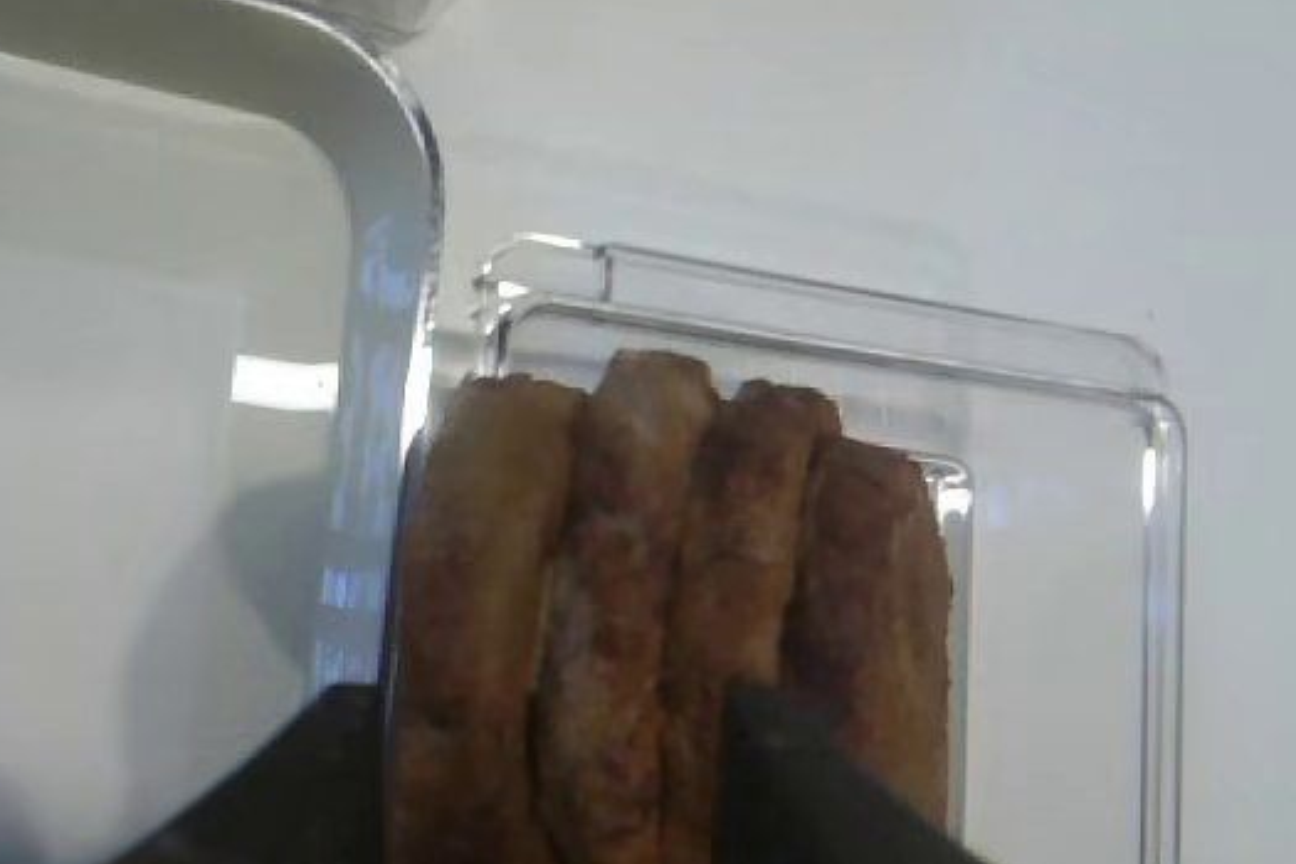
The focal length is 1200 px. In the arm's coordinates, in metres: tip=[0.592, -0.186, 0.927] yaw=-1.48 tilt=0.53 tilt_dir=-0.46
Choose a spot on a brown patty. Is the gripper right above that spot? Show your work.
Brown patty: at (754, 465)
Going straight down, the gripper lands at: (496, 747)
Gap right in the picture ≈ 0.038 m
Gap up in the picture ≈ 0.037 m
Picture right, in the arm's axes = (cos(yaw), sin(yaw)) = (cos(-1.48), sin(-1.48)) = (0.091, -0.996)
Picture up, in the arm's axes = (-sin(yaw), cos(yaw)) = (0.996, 0.091)
Move = gap right * picture right + gap up * picture up = 0.038 * (0.091, -0.996) + 0.037 * (0.996, 0.091) = (0.040, -0.034) m
Target = tip + move = (0.592, -0.186) + (0.040, -0.034) = (0.632, -0.220) m
Length of the move = sqrt(0.040^2 + (-0.034)^2) = 0.052 m
Lined up (within 0.02 m)? 0.052 >= 0.02, so no
